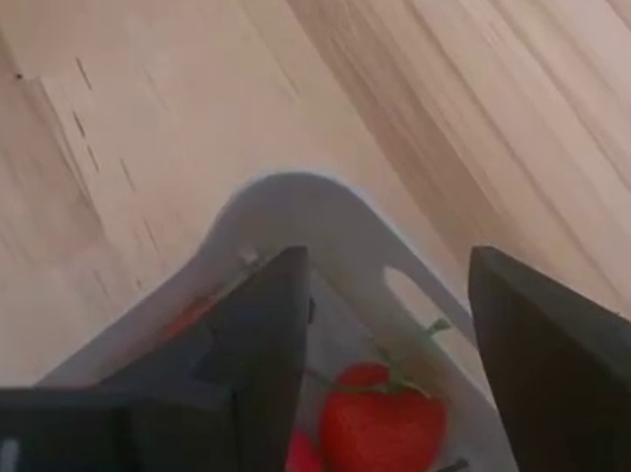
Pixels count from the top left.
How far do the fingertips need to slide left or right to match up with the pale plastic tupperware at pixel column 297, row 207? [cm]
2.3 centimetres to the left

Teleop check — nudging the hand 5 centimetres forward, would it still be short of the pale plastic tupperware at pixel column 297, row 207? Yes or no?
no

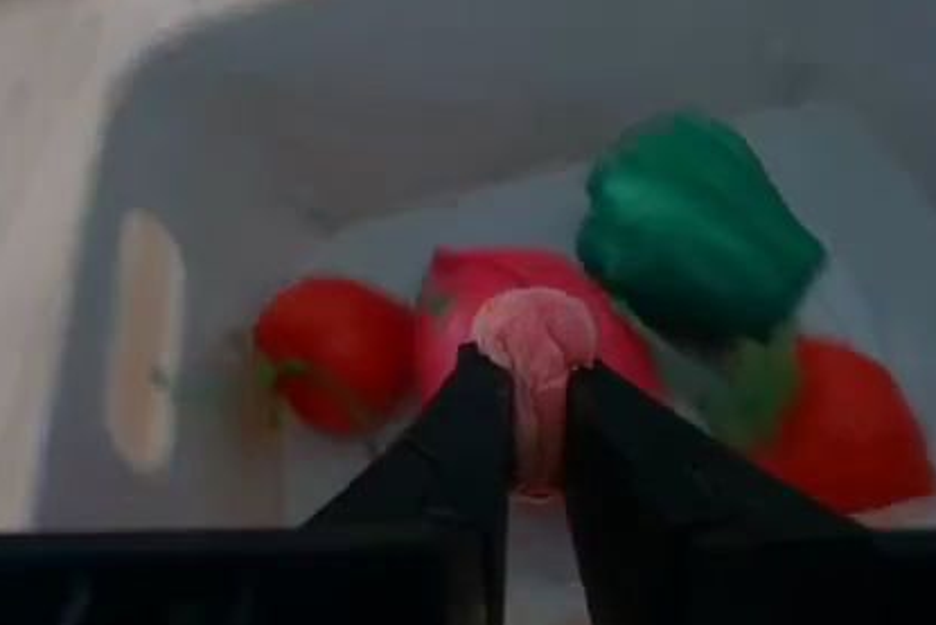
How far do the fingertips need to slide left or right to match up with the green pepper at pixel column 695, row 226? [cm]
3.9 centimetres to the right

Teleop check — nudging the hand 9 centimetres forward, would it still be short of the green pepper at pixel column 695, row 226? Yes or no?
no

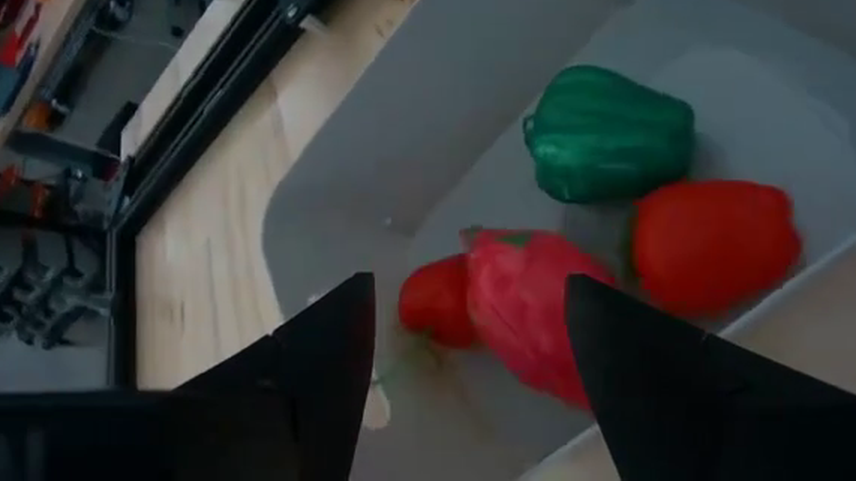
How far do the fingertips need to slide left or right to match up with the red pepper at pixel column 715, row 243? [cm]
7.2 centimetres to the right

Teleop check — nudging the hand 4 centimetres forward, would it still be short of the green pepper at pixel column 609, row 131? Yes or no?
yes

